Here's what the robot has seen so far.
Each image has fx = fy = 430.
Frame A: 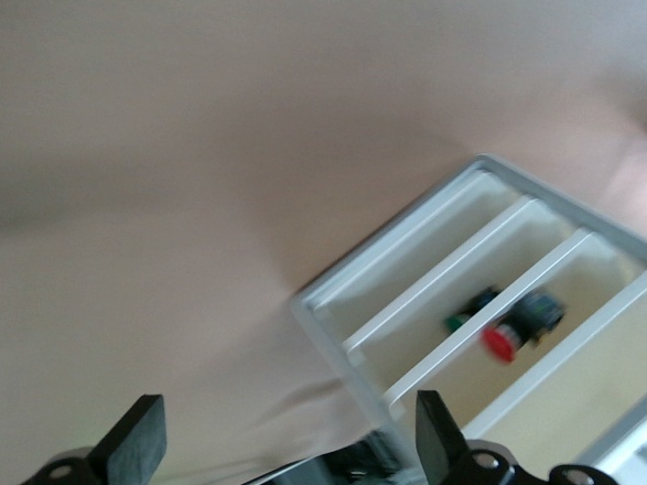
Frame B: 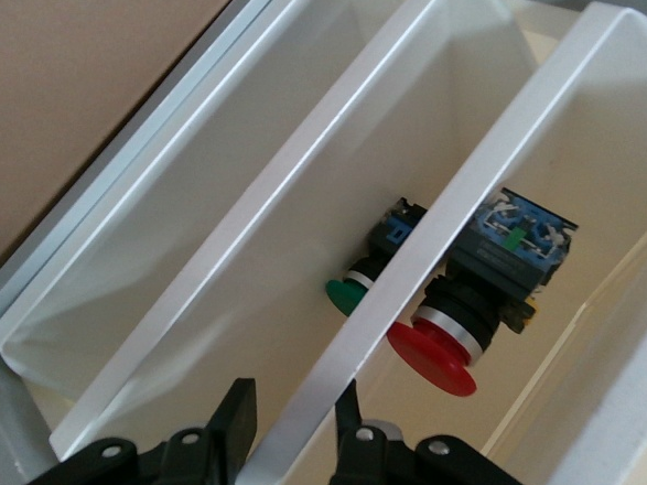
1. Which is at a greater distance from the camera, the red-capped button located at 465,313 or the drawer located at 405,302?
red-capped button
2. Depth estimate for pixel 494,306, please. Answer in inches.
6.6
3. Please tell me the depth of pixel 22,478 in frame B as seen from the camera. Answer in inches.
6.0
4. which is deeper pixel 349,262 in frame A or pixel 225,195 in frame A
pixel 349,262 in frame A
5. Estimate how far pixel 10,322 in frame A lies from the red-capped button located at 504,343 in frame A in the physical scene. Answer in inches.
16.7
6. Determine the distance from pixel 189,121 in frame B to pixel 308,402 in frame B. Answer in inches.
5.2
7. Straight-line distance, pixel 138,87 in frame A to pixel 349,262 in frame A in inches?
10.8
